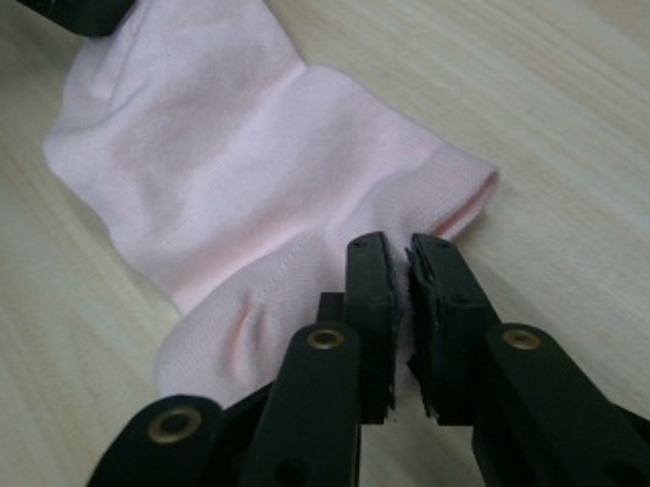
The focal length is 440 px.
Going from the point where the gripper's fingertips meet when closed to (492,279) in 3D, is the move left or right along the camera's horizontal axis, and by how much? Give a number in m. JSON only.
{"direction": "right", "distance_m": 0.026}

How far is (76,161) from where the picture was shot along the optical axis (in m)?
0.101

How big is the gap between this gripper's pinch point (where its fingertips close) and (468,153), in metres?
0.040

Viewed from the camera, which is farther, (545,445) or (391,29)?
(391,29)

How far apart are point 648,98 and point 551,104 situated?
0.085 ft

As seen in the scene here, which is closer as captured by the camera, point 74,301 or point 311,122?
point 311,122

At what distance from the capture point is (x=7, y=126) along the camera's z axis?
16.3 centimetres

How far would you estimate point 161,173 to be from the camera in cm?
10.3

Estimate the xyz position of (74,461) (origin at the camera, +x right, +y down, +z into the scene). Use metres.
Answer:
(-0.066, 0.058, 0.121)

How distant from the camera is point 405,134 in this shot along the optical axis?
0.104 m

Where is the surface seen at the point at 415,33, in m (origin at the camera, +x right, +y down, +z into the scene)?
(0.029, -0.067, 0.138)

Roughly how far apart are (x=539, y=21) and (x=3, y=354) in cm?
18.8

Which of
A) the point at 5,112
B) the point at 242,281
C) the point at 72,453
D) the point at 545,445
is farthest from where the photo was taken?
the point at 5,112

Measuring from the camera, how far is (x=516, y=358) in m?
0.062

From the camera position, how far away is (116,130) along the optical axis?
0.101m

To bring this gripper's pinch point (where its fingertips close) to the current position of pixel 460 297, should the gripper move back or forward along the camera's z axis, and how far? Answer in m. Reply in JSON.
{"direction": "back", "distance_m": 0.040}

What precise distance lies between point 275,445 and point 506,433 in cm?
3.3

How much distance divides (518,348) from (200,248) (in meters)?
0.068

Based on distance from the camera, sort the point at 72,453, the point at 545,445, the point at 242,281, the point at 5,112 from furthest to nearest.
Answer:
the point at 5,112, the point at 72,453, the point at 242,281, the point at 545,445

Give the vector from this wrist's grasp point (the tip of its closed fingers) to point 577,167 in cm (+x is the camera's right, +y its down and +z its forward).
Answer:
(5.1, -2.7, 0.3)

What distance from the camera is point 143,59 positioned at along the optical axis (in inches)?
4.36

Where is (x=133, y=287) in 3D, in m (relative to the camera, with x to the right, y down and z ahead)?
(-0.056, 0.013, 0.133)

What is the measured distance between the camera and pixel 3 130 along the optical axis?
16.3 cm

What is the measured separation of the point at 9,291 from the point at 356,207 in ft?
0.374

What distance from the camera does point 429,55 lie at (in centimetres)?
13.4

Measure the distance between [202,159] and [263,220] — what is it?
2.3 cm

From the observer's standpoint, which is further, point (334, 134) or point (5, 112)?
point (5, 112)
